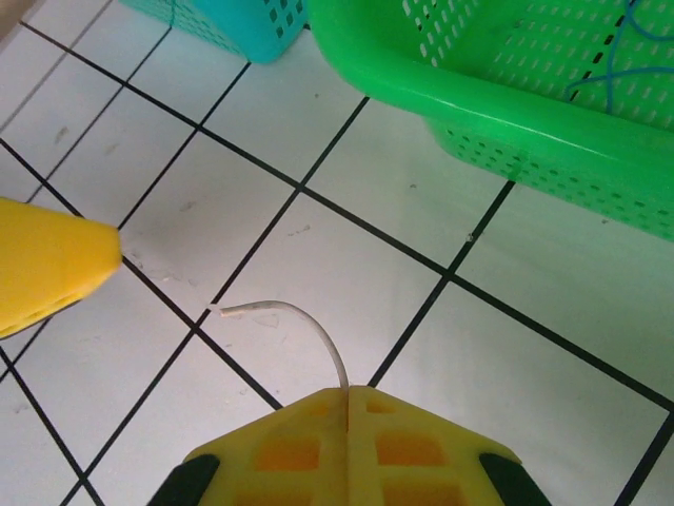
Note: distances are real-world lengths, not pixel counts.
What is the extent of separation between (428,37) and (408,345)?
0.497 ft

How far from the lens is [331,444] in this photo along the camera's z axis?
0.218 ft

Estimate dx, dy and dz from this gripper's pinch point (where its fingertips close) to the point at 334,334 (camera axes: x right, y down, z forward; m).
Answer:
(-0.003, 0.004, 0.114)

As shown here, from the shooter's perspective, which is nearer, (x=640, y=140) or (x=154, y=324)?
(x=640, y=140)

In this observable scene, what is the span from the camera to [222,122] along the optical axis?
0.28m

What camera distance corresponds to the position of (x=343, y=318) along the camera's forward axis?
208 millimetres

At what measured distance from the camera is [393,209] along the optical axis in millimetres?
219

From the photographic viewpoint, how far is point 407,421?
0.241 ft

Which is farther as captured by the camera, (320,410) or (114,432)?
(114,432)

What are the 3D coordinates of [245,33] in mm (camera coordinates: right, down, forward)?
(-54, -134, 248)

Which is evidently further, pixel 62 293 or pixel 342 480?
pixel 62 293

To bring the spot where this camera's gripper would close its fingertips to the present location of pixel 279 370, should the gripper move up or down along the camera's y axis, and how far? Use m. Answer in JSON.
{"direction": "down", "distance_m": 0.023}

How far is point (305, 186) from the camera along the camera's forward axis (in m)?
0.24

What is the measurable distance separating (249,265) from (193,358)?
2.35 inches

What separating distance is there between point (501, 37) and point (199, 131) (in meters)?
0.20

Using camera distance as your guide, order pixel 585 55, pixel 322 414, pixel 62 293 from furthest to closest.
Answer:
pixel 585 55 → pixel 62 293 → pixel 322 414

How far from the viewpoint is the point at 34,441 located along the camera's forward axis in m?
0.24

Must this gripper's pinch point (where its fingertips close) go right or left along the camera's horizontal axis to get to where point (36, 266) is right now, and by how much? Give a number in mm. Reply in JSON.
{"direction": "left", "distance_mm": 106}

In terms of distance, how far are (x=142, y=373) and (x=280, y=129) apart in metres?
0.17

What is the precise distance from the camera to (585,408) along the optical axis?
16.3 cm

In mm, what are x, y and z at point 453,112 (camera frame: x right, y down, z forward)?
(33, -41, 118)

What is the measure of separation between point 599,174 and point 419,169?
124 mm

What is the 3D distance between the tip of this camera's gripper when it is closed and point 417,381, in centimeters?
10.2

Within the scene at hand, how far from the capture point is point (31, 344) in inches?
10.66

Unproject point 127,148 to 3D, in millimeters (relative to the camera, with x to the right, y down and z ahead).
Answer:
(-154, -80, 304)

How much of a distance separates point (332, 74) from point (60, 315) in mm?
236

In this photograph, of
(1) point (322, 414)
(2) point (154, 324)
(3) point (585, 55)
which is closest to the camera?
(1) point (322, 414)
